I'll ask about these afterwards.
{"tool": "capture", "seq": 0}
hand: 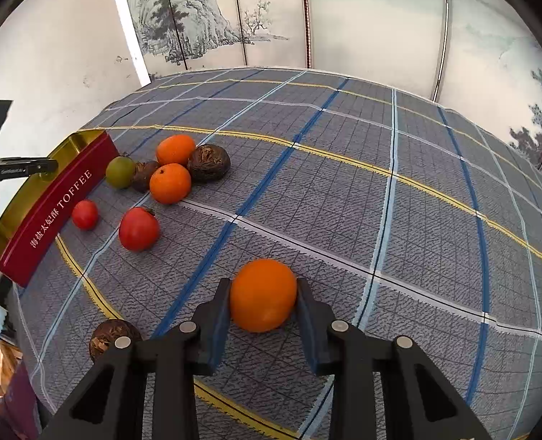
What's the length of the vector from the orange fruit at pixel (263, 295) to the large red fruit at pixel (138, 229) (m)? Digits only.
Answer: 0.101
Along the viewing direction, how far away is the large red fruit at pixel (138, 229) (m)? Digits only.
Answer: 0.134
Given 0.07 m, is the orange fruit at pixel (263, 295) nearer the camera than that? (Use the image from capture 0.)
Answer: nope
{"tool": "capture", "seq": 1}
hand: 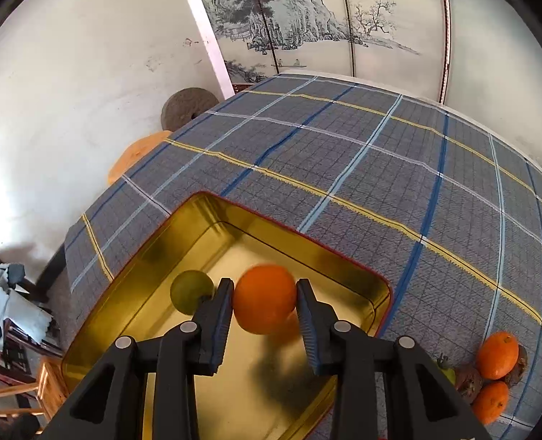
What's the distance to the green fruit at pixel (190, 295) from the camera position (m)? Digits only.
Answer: 0.146
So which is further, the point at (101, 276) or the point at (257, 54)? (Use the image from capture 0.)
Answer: point at (257, 54)
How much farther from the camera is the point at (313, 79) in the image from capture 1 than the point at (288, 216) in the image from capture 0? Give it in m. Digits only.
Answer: 0.278
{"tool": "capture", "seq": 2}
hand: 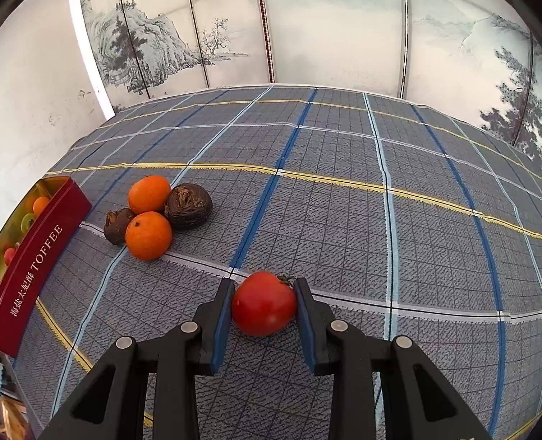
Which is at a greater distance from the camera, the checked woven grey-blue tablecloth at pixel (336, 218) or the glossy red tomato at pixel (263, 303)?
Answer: checked woven grey-blue tablecloth
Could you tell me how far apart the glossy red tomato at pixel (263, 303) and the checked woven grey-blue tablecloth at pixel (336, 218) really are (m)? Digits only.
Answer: 0.092
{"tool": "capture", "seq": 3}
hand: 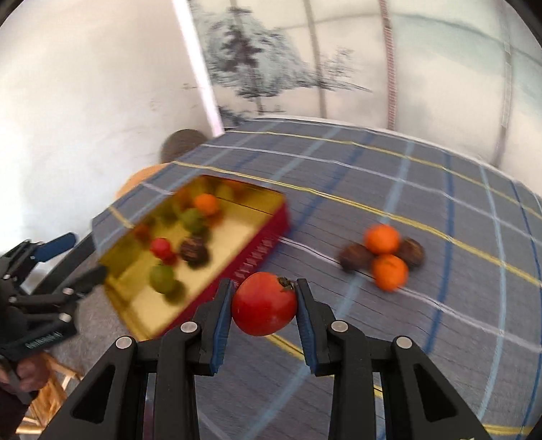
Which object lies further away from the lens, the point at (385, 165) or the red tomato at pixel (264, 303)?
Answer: point at (385, 165)
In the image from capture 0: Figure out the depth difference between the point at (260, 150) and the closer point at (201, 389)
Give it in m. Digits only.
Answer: 0.126
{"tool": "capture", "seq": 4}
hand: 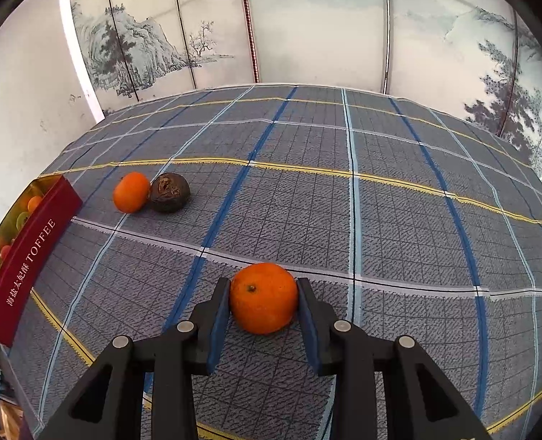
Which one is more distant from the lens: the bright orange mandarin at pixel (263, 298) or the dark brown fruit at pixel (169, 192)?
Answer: dark brown fruit
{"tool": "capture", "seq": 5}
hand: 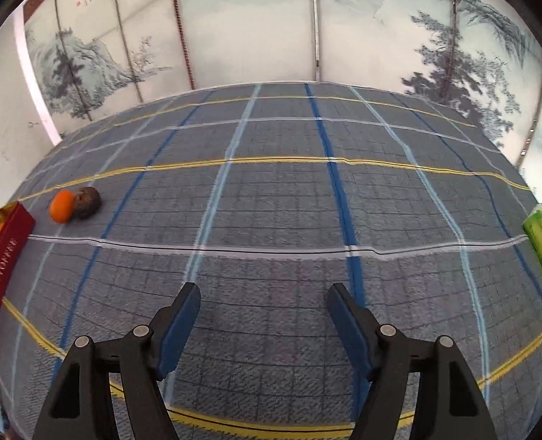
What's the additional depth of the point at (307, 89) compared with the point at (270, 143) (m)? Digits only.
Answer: 0.147
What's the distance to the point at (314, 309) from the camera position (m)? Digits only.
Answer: 0.115
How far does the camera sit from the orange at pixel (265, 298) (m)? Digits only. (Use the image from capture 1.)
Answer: 0.101
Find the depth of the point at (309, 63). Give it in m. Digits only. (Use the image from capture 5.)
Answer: 0.649
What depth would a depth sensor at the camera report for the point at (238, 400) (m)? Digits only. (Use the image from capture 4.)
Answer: 0.084
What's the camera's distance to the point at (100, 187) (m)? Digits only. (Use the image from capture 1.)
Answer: 1.184
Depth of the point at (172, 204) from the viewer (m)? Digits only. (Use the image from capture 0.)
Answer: 0.179
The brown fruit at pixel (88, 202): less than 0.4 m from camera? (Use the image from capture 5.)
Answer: yep
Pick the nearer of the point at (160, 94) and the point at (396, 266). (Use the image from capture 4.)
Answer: point at (396, 266)
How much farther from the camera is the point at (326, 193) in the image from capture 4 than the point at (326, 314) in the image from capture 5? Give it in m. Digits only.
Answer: 0.068
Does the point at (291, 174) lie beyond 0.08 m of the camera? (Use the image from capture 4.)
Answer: yep
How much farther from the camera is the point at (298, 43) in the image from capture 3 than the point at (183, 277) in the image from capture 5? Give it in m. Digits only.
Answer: 0.795
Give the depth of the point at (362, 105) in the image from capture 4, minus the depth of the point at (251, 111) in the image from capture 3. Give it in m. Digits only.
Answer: -1.151
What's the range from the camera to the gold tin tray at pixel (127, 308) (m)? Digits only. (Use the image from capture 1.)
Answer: 0.160
